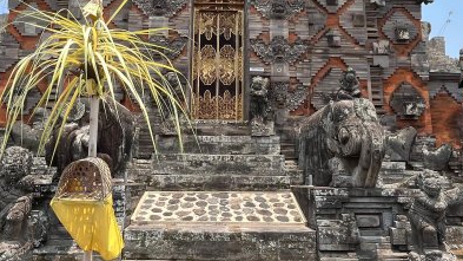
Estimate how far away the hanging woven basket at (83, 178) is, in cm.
300.6
